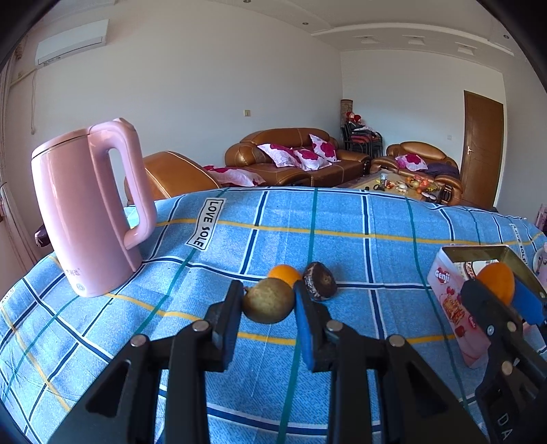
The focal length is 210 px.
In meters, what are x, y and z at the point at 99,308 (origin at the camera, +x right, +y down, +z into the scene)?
(-0.212, 0.095, 0.188)

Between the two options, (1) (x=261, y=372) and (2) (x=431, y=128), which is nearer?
(1) (x=261, y=372)

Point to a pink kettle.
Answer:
(85,212)

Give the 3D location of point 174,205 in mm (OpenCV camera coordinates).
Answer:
(-164, -49, 340)

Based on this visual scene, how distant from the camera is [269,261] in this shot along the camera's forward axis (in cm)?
26.0

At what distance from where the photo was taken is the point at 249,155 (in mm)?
2182

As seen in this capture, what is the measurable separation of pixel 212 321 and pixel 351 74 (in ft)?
15.94

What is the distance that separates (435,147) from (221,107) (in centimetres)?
364.0

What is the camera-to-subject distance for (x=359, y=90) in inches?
126.59

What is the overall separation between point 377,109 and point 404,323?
14.454 feet

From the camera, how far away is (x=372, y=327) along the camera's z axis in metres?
0.17

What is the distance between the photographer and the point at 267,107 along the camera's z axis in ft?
8.16

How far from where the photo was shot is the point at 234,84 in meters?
2.05

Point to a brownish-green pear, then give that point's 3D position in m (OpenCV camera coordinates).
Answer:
(268,301), at (0.001, 0.033, 0.099)

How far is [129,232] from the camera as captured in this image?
0.777ft

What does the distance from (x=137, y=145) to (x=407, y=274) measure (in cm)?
36.6

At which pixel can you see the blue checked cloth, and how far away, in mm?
(342, 239), 269 mm

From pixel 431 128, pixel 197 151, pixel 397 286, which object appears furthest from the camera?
pixel 431 128

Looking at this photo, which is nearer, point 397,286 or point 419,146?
point 397,286

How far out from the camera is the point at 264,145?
220.1cm

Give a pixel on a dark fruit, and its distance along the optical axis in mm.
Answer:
[319,280], 201 mm
